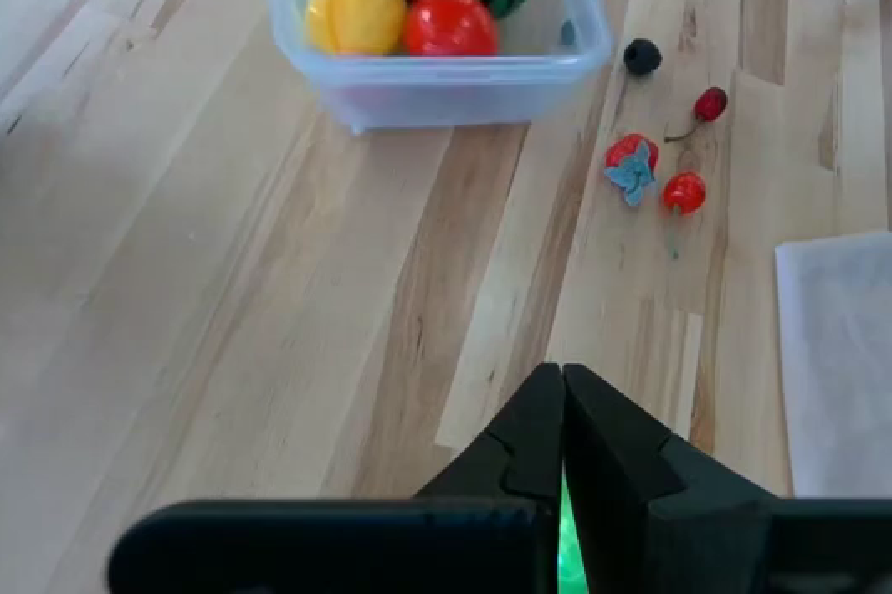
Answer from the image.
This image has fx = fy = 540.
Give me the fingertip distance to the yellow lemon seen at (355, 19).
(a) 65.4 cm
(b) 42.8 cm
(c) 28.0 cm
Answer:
(c) 28.0 cm
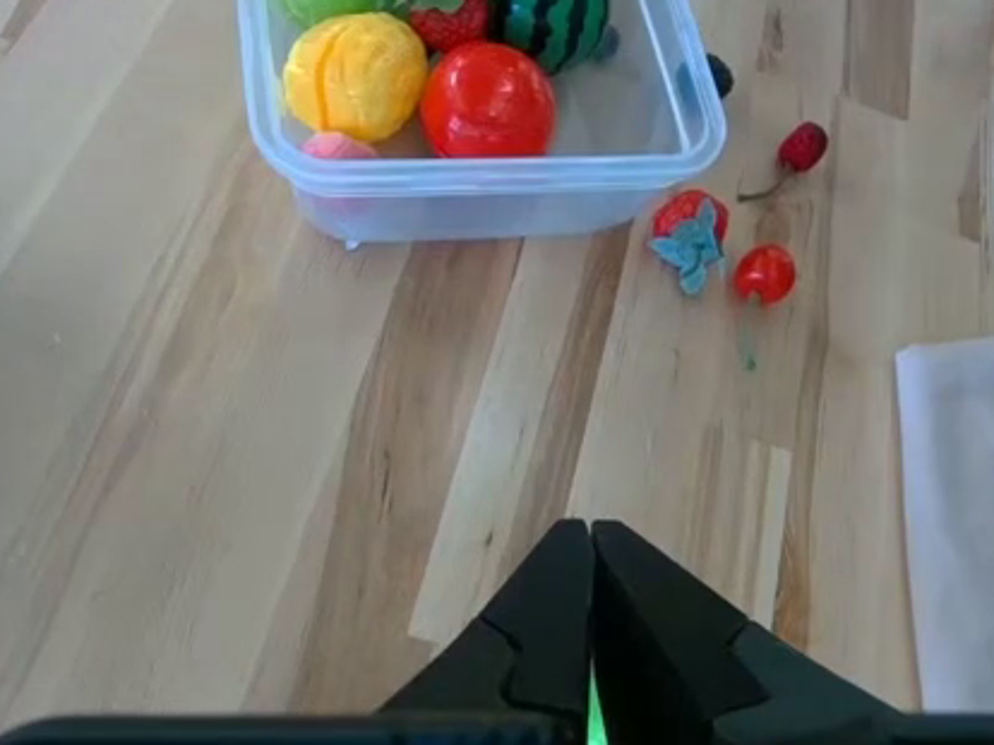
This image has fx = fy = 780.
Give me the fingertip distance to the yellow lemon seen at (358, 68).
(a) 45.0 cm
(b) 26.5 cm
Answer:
(b) 26.5 cm
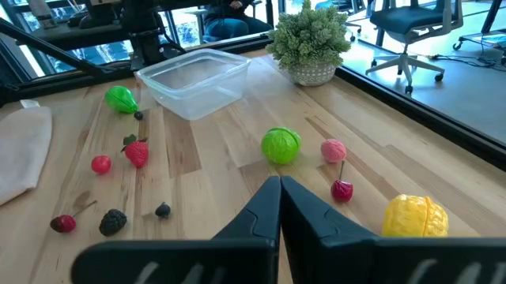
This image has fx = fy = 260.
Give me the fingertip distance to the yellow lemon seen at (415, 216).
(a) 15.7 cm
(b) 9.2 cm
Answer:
(a) 15.7 cm
